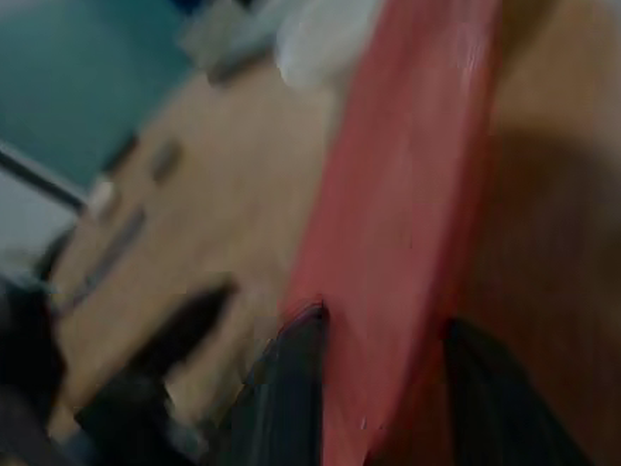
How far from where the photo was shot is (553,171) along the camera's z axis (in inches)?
8.38

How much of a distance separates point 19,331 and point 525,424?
0.168 metres

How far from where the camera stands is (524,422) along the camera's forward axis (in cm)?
7.6

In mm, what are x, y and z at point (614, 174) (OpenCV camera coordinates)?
(102, -19, 192)

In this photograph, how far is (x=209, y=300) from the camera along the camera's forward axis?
0.954ft

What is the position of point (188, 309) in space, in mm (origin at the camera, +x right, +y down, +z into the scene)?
(-60, 39, 287)

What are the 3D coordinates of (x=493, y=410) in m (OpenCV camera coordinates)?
(0.025, 0.025, 0.078)

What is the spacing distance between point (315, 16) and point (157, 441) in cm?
29.0

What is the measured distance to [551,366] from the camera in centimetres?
16.8

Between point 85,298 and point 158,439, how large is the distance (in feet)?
1.443

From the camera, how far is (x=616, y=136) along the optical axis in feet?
0.661

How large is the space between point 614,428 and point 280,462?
0.116m

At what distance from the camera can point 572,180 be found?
204 mm

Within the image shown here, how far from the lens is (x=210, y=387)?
1.026ft

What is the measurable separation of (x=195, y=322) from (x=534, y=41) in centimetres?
20.8

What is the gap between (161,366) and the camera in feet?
0.882

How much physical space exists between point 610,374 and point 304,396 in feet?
0.372

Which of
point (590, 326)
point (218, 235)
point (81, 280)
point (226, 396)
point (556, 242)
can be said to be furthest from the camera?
point (81, 280)

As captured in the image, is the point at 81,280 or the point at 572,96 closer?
the point at 572,96

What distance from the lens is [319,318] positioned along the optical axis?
0.100 meters

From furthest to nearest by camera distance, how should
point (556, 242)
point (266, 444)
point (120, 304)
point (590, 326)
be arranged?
point (120, 304)
point (556, 242)
point (590, 326)
point (266, 444)

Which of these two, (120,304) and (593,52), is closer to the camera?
(593,52)
